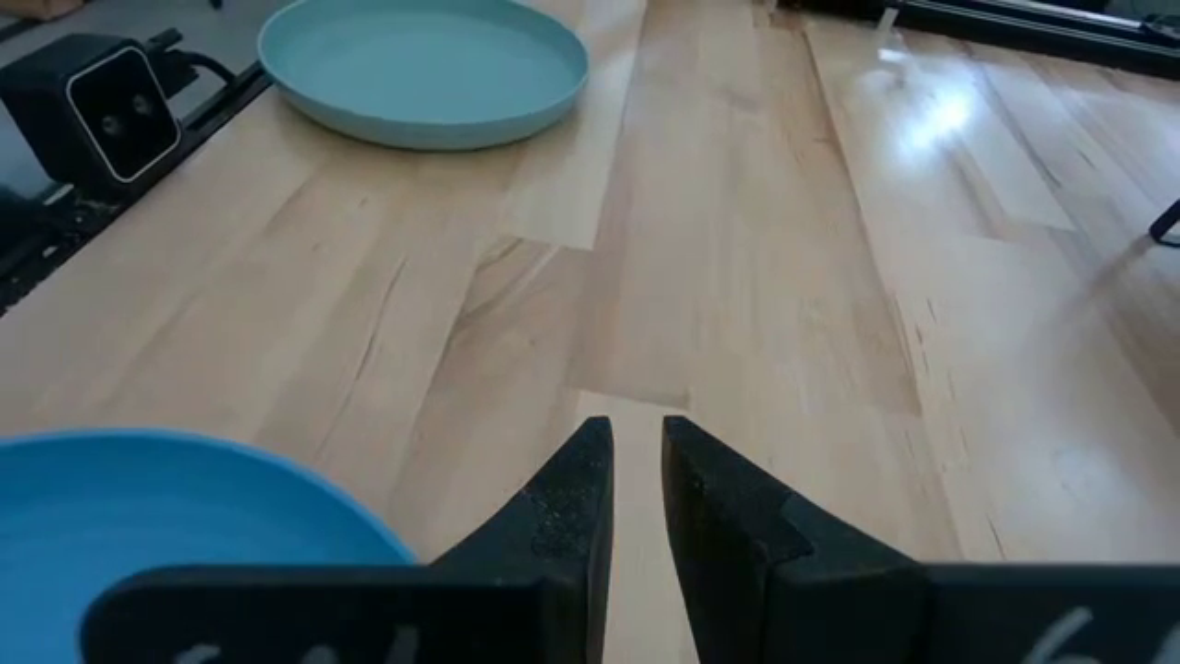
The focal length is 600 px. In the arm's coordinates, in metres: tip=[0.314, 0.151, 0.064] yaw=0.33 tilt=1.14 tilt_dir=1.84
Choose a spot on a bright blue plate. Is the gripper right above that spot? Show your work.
Bright blue plate: at (124, 500)
Spot straight below the gripper: (588, 602)
Gap right in the image ≈ -0.123 m
Gap up in the image ≈ 0.012 m
Image right, in the arm's axes = (cos(yaw), sin(yaw)) = (cos(0.33), sin(0.33)) = (0.946, 0.324)
Image up, in the arm's axes = (-sin(yaw), cos(yaw)) = (-0.324, 0.946)
Move = gap right * image right + gap up * image up = -0.123 * (0.946, 0.324) + 0.012 * (-0.324, 0.946) = (-0.120, -0.028) m
Goal = tip + move = (0.314, 0.151) + (-0.120, -0.028) = (0.194, 0.123) m
Distance to move = sqrt((-0.120)^2 + (-0.028)^2) = 0.123 m
Lined up (within 0.02 m)? 0.123 >= 0.02, so no
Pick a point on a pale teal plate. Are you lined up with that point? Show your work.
Pale teal plate: at (428, 74)
Spot straight below the gripper: (588, 602)
Gap right in the image ≈ -0.098 m
Gap up in the image ≈ 0.297 m
Image right, in the arm's axes = (cos(yaw), sin(yaw)) = (cos(0.33), sin(0.33)) = (0.946, 0.324)
Image up, in the arm's axes = (-sin(yaw), cos(yaw)) = (-0.324, 0.946)
Move = gap right * image right + gap up * image up = -0.098 * (0.946, 0.324) + 0.297 * (-0.324, 0.946) = (-0.189, 0.249) m
Goal = tip + move = (0.314, 0.151) + (-0.189, 0.249) = (0.125, 0.400) m
Distance to move = sqrt((-0.189)^2 + 0.249^2) = 0.313 m
Lined up (within 0.02 m)? 0.313 >= 0.02, so no
